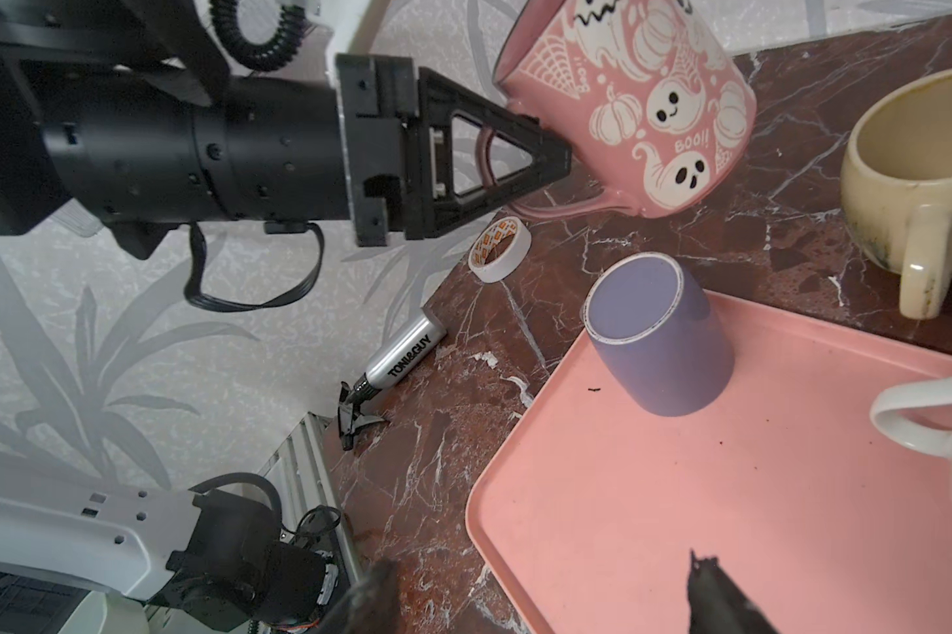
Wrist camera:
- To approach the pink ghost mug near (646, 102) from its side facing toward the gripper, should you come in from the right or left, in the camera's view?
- left
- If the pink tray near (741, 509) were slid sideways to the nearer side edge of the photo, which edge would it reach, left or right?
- right
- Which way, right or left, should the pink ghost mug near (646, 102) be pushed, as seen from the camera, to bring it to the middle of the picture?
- left
